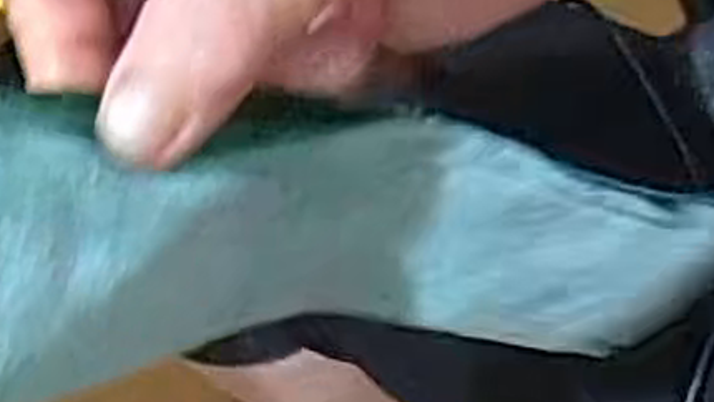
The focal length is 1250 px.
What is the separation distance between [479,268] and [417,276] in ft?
0.047

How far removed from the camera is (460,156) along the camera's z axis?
26.5 cm

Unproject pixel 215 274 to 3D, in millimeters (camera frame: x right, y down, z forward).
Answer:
(-29, 15, 251)

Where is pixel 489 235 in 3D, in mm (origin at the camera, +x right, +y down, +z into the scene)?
(30, 8, 288)

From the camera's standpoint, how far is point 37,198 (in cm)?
20.9

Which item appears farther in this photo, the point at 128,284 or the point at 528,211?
the point at 528,211

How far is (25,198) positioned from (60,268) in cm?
1.4

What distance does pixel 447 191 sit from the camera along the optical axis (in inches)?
10.78

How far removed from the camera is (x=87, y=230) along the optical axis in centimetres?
21.6

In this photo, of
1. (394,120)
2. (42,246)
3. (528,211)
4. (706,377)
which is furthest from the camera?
(706,377)

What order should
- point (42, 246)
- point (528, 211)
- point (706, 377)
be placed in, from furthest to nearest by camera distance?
point (706, 377), point (528, 211), point (42, 246)

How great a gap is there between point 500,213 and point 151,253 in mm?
89

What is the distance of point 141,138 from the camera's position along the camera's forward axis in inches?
8.67

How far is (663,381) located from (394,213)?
0.167 metres

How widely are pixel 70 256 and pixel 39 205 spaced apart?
0.011 metres

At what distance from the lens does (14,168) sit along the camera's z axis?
0.676ft

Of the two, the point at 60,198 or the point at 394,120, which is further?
the point at 394,120

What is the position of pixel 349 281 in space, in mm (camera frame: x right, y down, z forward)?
(-2, 19, 290)

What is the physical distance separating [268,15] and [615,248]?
0.399 ft

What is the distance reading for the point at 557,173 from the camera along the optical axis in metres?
0.274

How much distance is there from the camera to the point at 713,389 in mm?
396

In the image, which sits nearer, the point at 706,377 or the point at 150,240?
the point at 150,240

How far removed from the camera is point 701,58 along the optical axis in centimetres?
31.1
